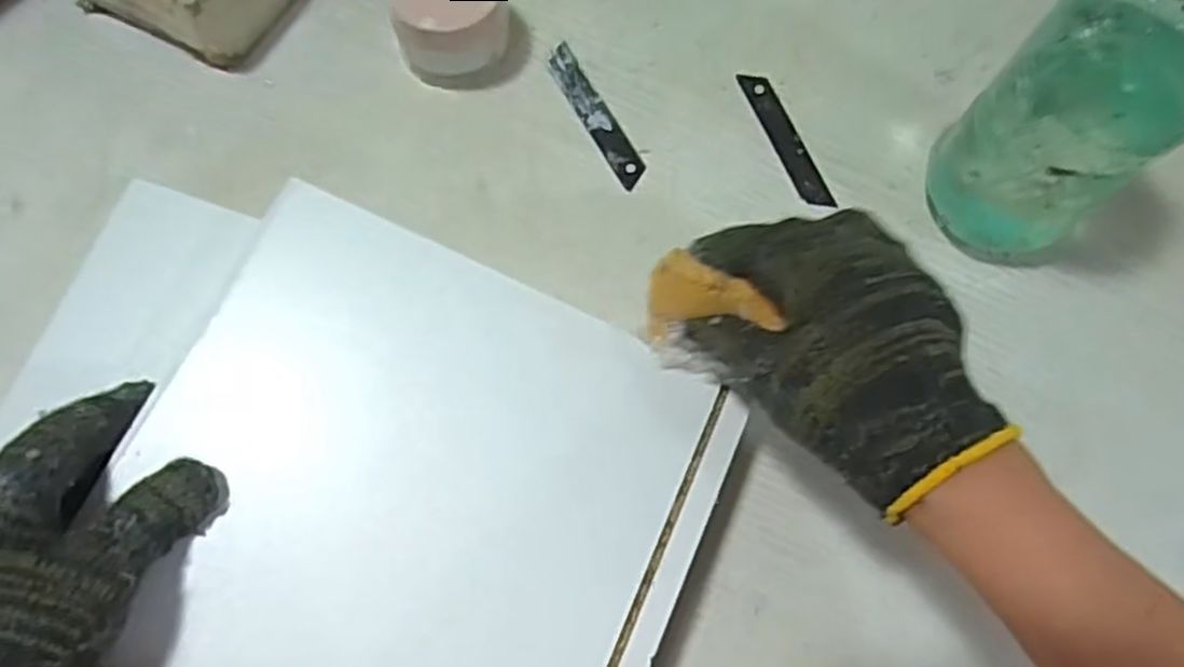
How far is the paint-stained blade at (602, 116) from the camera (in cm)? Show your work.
Opposite edges: (553, 49), (638, 181)
Real size ≈ 8.9 cm
Size in pixels = √((638 − 553)² + (181 − 49)²) = 157 px
Focal length ≈ 820 px
Depth = focal length × real size / size in pixels = 820 × 8.9 / 157 = 46.5 cm
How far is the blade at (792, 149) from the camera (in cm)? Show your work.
Opposite edges: (749, 75), (821, 206)
Real size ≈ 8.6 cm
Size in pixels = √((821 − 749)² + (206 − 75)²) = 149 px
Depth = focal length × real size / size in pixels = 820 × 8.6 / 149 = 47.3 cm
